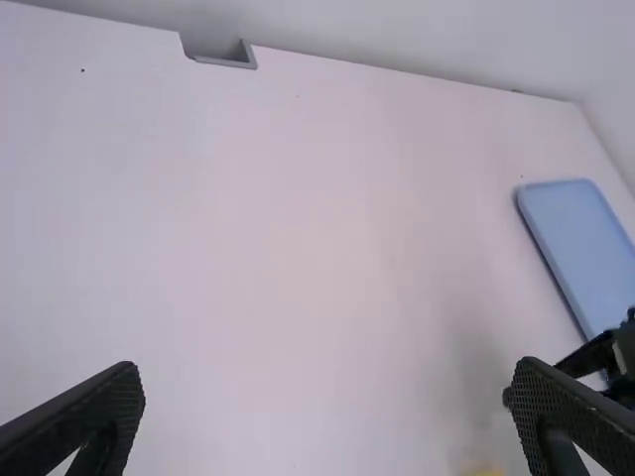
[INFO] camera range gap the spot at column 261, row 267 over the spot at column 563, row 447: 0.20 metres
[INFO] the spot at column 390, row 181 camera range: 0.39 metres
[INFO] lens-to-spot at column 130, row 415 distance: 0.09 metres
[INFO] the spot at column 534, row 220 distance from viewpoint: 0.49 metres
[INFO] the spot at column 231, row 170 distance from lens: 0.30 metres
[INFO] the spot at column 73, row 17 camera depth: 0.28 metres
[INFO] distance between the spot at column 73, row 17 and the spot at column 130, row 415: 0.32 metres
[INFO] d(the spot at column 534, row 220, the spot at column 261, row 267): 0.38 metres
